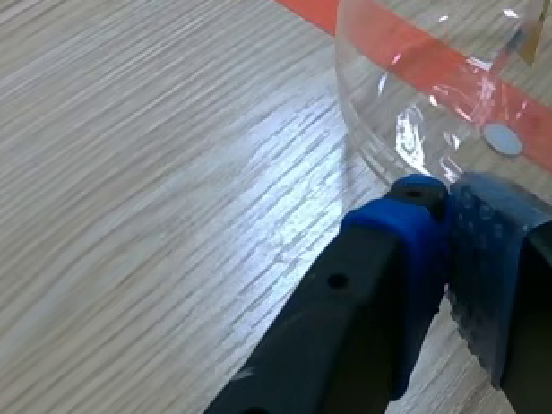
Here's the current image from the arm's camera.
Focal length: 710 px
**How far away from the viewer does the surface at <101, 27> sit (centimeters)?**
roughly 22.7 centimeters

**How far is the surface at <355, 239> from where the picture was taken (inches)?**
roughly 4.9 inches

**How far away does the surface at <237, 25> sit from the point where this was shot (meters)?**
roughly 0.224 meters

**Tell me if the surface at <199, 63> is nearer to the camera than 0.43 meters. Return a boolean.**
true

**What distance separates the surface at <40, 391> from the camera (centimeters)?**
roughly 16.1 centimeters

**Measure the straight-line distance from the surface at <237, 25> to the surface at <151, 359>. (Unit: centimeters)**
roughly 11.0 centimeters

